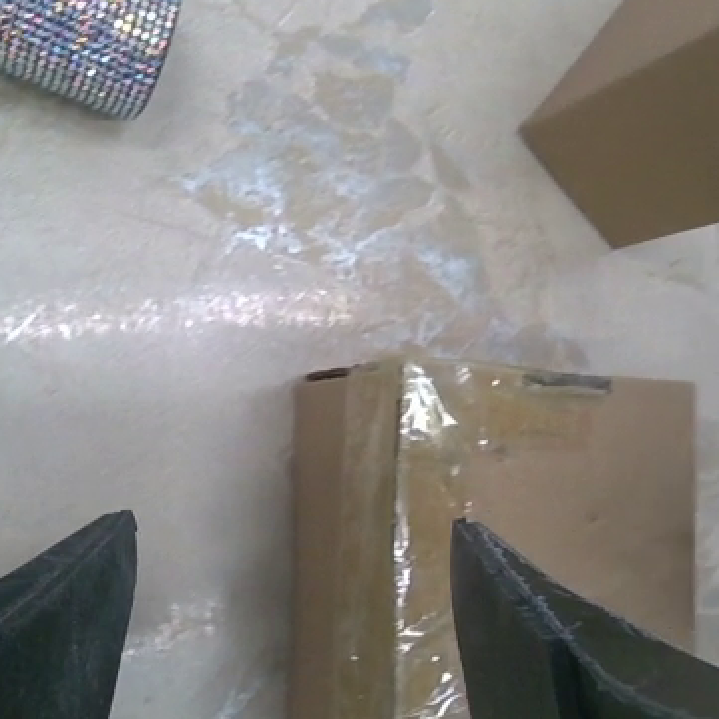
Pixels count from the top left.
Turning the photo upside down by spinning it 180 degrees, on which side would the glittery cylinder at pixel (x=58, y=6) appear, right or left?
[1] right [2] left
1
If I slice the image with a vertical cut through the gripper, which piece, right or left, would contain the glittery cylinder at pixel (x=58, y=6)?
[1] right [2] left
2
